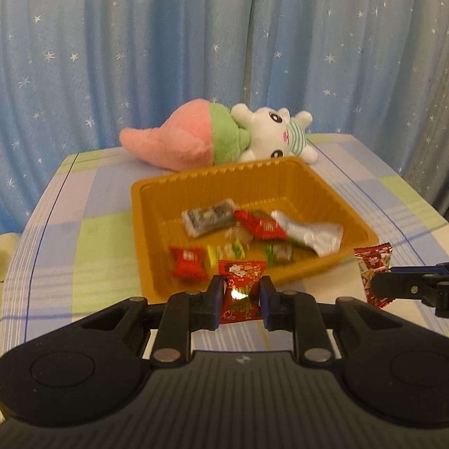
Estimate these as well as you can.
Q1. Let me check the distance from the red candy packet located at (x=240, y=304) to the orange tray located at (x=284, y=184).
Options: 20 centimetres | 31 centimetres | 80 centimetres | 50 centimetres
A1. 31 centimetres

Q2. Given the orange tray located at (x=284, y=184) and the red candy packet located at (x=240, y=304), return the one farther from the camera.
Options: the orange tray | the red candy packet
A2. the orange tray

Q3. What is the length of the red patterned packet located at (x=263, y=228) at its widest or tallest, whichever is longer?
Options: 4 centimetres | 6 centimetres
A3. 6 centimetres

